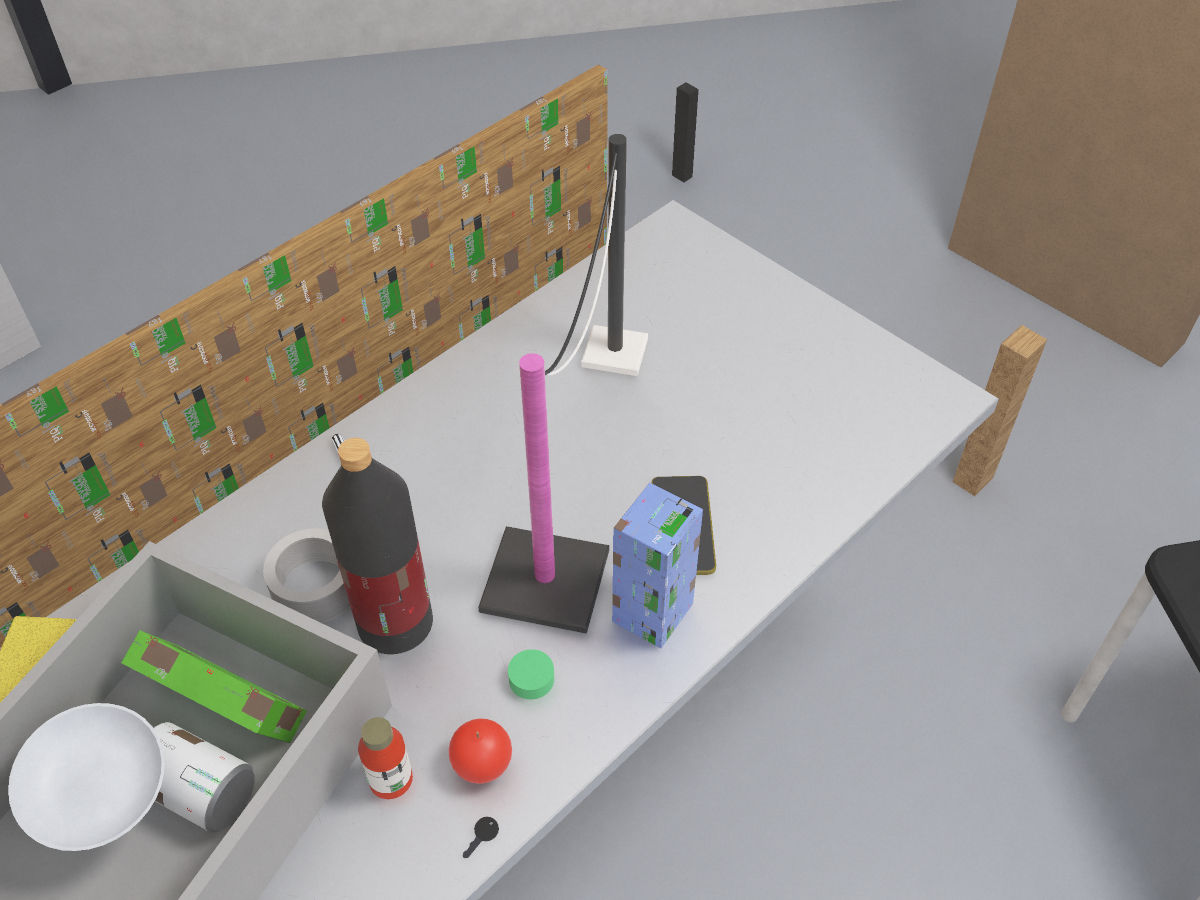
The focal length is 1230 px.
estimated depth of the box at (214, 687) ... 128 centimeters
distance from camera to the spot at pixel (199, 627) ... 142 centimeters
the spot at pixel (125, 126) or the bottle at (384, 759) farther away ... the spot at pixel (125, 126)
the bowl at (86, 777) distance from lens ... 123 centimeters
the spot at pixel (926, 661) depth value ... 219 centimeters
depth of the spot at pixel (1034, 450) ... 250 centimeters
